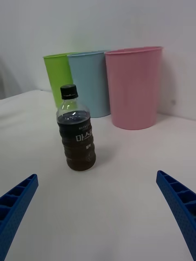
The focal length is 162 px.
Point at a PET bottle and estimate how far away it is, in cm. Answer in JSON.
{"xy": [77, 131], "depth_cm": 30.5}
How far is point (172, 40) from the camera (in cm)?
45.9
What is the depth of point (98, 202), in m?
0.283
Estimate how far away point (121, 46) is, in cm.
57.0
